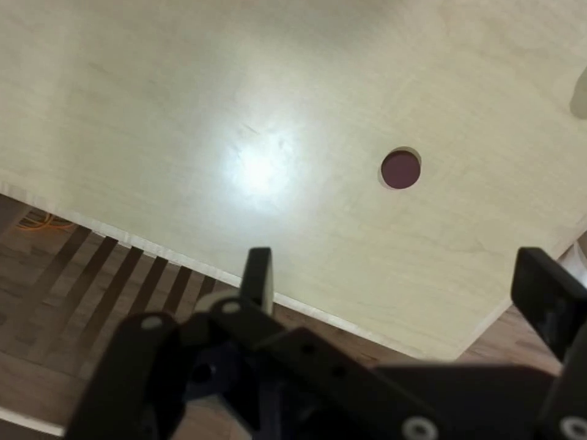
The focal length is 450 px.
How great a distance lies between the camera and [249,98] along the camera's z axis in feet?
1.451

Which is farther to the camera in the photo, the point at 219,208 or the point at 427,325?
the point at 427,325

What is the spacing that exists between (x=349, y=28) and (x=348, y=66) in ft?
0.109

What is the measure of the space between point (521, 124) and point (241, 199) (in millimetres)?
300

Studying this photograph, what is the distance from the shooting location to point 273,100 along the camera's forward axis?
44.2cm

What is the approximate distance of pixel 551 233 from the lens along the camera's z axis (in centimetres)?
50.2

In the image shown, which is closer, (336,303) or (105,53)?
(105,53)

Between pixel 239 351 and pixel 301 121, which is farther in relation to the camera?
pixel 301 121

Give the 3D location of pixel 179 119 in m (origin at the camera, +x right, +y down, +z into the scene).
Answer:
(-0.115, -0.102, 0.459)

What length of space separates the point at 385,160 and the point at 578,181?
8.21 inches

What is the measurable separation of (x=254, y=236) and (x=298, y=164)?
0.106 meters

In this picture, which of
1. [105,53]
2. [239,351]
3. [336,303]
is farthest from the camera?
[336,303]

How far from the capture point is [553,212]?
48.7cm

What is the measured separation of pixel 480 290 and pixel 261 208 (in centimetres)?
29.2

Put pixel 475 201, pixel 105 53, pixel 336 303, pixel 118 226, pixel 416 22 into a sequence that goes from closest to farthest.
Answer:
pixel 416 22, pixel 105 53, pixel 475 201, pixel 118 226, pixel 336 303

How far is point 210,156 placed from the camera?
1.566 ft

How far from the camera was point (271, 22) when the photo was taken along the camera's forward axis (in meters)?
0.406

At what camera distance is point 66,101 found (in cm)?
45.8

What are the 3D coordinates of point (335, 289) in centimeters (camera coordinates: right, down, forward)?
(5.3, 8.8, 56.4)

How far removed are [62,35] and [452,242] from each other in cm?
45.5

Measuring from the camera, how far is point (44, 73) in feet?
1.458

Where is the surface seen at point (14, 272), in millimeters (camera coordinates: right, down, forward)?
(-988, 188, 1637)

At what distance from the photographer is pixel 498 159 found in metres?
0.459
